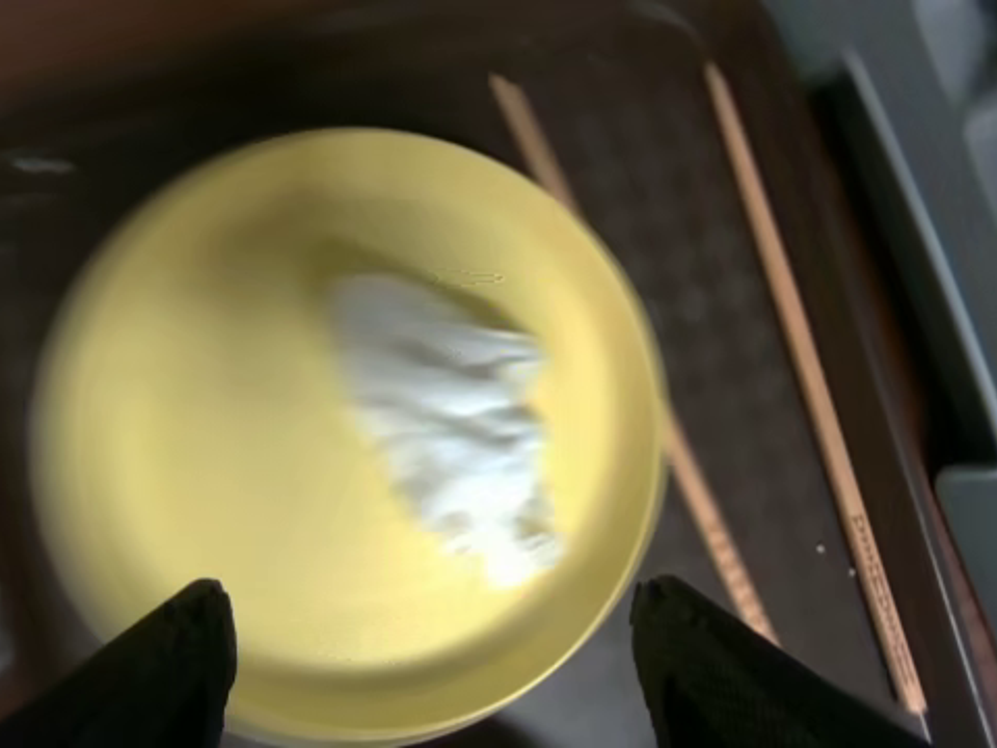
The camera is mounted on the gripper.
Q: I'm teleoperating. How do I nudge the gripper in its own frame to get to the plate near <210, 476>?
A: left by 67 millimeters, then down by 49 millimeters, then forward by 104 millimeters
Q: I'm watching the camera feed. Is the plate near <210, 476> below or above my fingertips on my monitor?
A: above
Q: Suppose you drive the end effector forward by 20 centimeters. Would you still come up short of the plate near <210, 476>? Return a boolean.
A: false
